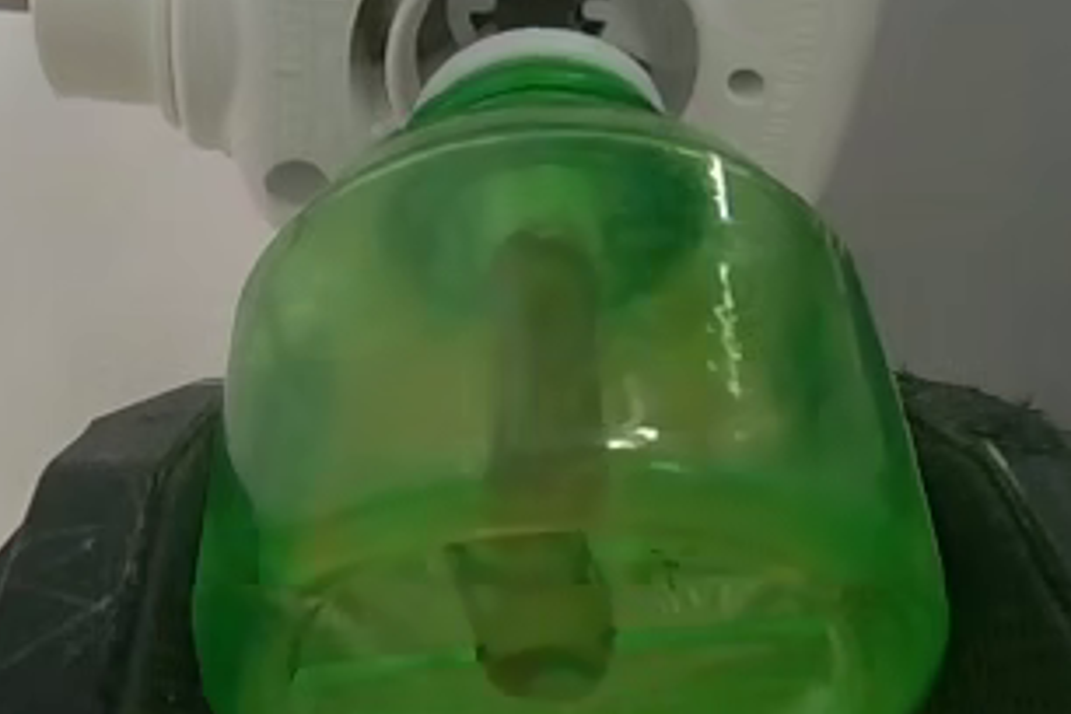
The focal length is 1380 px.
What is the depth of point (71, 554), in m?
0.073
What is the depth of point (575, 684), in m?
0.073
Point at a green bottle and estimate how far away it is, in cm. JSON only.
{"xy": [572, 558], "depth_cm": 7.0}
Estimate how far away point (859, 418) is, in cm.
7.4
